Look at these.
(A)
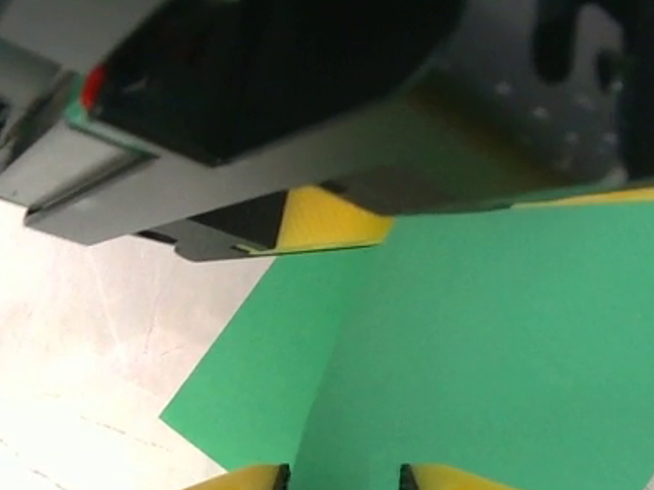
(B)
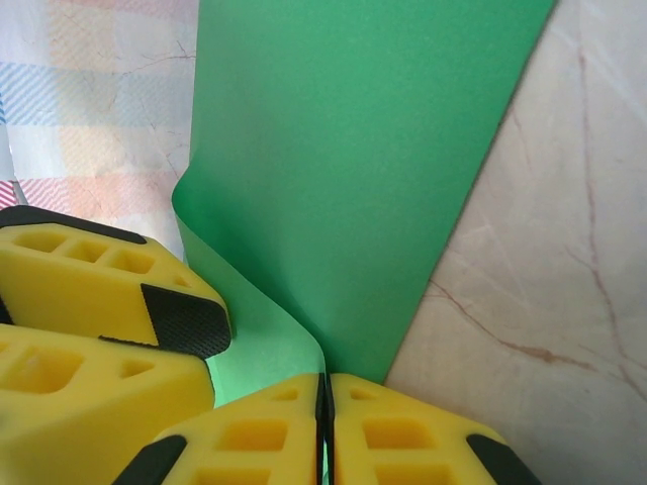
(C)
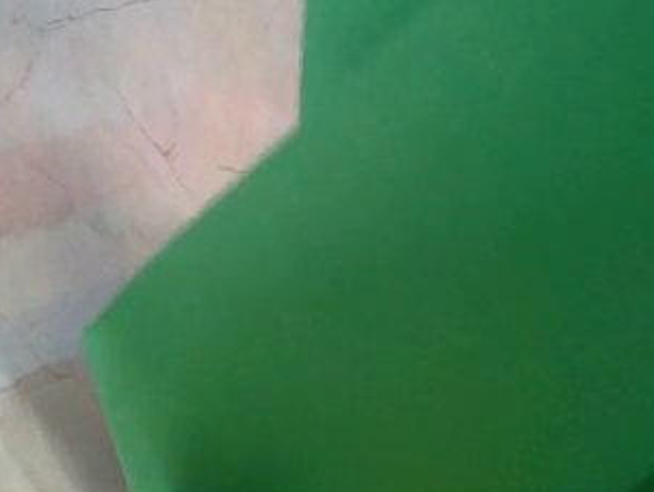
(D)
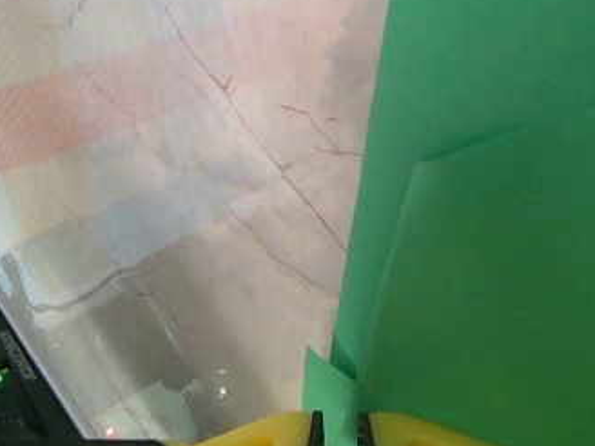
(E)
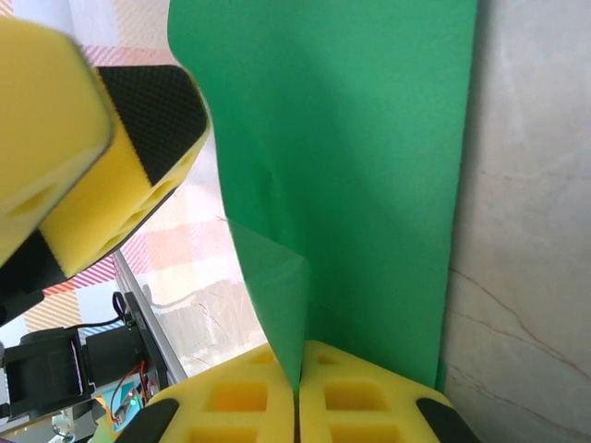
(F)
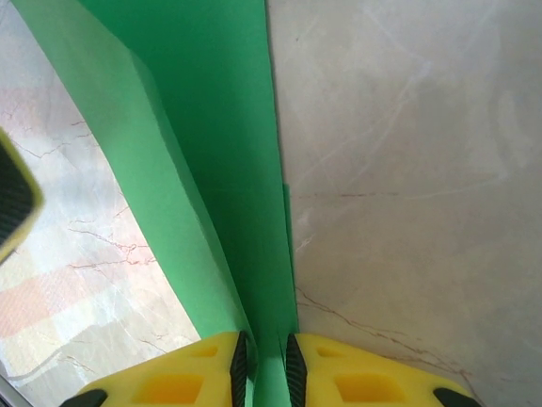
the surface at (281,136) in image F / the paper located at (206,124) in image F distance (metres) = 0.020
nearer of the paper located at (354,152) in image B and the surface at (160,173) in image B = paper located at (354,152) in image B
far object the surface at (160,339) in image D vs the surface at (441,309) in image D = surface at (160,339) in image D
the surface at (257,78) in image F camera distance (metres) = 0.075
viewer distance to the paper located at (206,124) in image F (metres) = 0.086
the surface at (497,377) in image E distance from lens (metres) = 0.062
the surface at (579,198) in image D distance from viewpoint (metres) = 0.056
